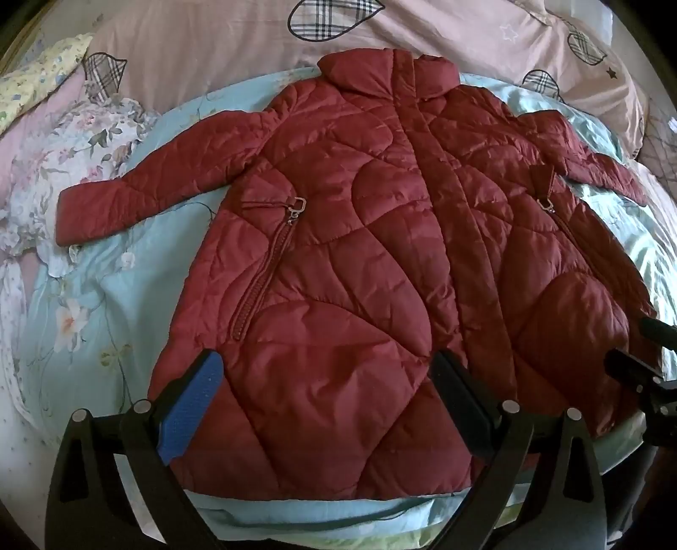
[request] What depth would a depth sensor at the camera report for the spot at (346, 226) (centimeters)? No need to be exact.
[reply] 24 cm
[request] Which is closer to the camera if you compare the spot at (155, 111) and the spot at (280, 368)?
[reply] the spot at (280, 368)
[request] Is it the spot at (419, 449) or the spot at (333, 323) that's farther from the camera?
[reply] the spot at (333, 323)
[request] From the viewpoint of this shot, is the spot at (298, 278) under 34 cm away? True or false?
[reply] true
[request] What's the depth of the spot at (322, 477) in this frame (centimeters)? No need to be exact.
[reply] 14 cm
